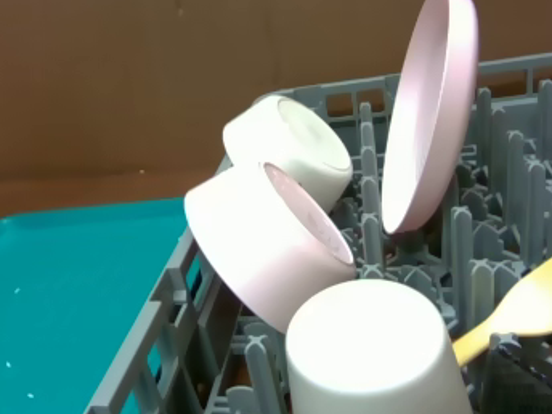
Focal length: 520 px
1. Let me know how far beyond the spot at (255, 382) the spot at (231, 374) sits along the viewing direction. Don't use digits.
four inches
2. Let me know how far beyond the spot at (292, 360) the spot at (446, 211) sits along the viewing direction. Don't use digits.
eight inches
3. Let me know how far beyond the spot at (419, 361) the spot at (260, 50) sits along the viewing direction. Don't use digits.
sixteen inches
